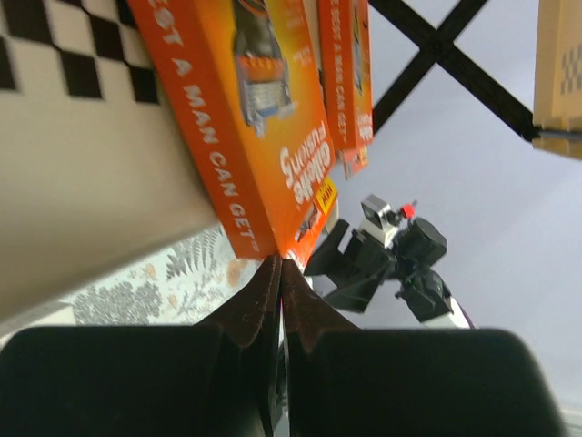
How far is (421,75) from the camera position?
0.429 m

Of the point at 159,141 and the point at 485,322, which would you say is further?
the point at 485,322

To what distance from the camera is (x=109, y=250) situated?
105mm

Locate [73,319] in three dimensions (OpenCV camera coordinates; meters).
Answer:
(-0.197, 0.091, 0.330)

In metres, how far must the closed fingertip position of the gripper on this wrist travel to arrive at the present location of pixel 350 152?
0.211

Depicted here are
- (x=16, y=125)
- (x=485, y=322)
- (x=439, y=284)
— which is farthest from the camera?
(x=485, y=322)

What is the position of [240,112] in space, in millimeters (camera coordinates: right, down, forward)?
(-15, -39, 126)

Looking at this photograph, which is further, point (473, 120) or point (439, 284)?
point (473, 120)

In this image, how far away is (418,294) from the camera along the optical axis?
23.06 inches

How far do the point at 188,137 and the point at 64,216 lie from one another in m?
0.053

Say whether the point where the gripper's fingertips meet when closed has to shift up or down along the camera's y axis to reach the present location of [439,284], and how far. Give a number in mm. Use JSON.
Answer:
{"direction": "down", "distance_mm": 90}

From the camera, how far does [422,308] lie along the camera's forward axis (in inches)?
23.29

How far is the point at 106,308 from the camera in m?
0.370

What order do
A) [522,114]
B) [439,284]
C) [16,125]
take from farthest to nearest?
[439,284] > [522,114] > [16,125]

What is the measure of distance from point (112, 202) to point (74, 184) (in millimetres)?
13

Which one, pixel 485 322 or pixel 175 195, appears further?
pixel 485 322

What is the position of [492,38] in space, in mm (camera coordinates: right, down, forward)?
(421, -369, 711)

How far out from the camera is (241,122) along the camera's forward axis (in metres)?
0.127

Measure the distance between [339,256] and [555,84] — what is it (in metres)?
0.346

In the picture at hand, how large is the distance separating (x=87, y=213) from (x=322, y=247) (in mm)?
482

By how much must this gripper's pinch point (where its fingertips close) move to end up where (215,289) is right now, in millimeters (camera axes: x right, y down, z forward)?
(-106, 88, 405)

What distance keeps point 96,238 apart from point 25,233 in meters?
0.020

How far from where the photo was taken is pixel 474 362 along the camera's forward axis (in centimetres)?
3.1

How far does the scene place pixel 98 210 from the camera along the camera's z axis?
0.101 metres

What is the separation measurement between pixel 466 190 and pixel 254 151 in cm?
81.1

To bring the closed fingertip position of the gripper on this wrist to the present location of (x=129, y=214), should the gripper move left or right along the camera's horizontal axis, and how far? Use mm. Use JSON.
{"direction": "left", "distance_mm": 47}

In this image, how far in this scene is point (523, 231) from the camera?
801 millimetres
